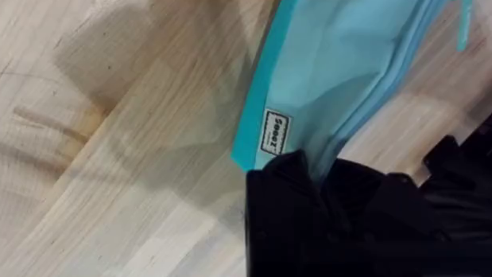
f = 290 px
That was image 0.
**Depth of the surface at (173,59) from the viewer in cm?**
About 20.5 cm

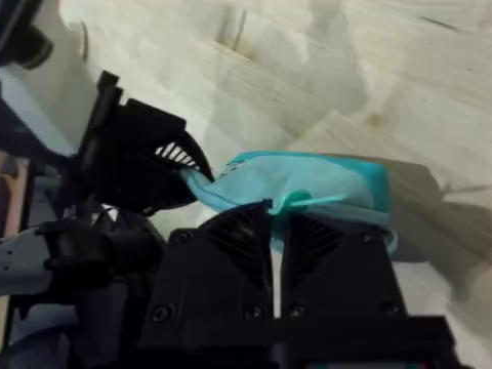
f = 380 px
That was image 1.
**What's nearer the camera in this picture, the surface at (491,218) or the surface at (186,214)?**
The surface at (491,218)

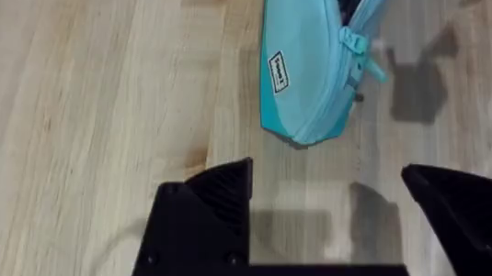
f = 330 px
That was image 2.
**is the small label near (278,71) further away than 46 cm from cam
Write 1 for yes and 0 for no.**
0

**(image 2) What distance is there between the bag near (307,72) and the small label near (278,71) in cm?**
About 3.6 cm

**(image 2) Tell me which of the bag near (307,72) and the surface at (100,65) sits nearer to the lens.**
The bag near (307,72)

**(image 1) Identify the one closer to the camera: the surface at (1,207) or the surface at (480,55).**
The surface at (480,55)

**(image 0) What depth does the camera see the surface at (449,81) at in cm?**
About 32.4 cm

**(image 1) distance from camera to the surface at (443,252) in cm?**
About 27.4 cm

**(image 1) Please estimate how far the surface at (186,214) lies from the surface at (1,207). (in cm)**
About 171.6 cm

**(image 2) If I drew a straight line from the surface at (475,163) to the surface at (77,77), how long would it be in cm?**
About 38.7 cm

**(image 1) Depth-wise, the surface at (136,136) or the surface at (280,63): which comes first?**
The surface at (136,136)

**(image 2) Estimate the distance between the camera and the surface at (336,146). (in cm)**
About 31.3 cm

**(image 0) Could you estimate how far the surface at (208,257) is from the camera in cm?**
About 29.6 cm

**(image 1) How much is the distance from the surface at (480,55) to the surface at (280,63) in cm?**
About 18.9 cm

